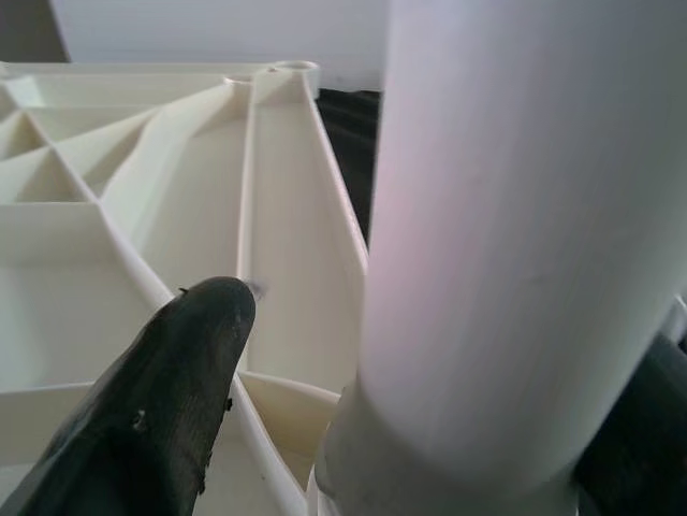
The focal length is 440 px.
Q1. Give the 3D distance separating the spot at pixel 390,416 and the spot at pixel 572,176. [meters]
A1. 0.038 m

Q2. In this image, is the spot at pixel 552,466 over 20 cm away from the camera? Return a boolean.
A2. false

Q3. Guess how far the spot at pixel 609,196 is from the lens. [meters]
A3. 0.047 m

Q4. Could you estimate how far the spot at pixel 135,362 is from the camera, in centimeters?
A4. 6.4 cm

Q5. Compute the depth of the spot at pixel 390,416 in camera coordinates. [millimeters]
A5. 61 mm

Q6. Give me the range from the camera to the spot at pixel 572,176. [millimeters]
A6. 46 mm

